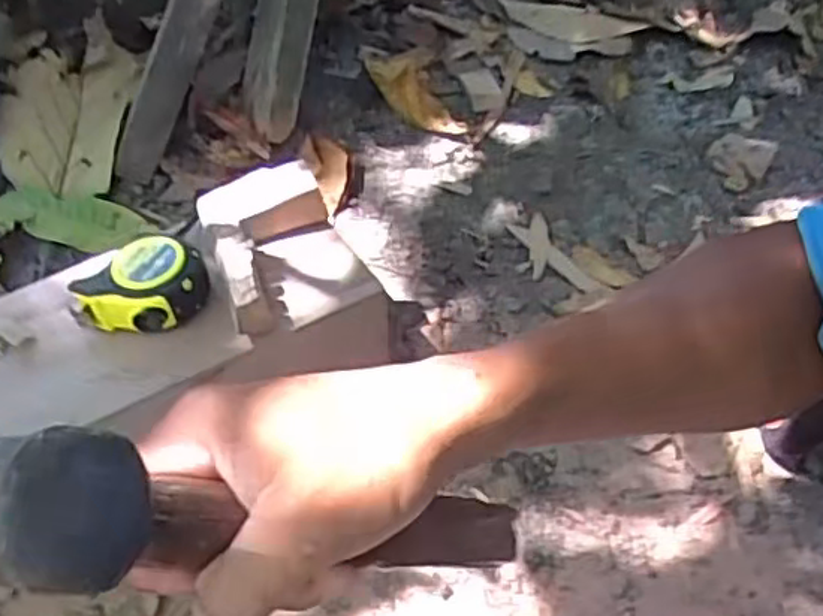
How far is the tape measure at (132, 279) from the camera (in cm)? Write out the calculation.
Edge pixels: (67, 286), (210, 286)
Actual span ≈ 12.0 cm
Span in the image = 210 − 67 = 143 px
Focal length ≈ 860 px
Depth = focal length × actual span / span in the image = 860 × 12.0 / 143 = 72.2 cm
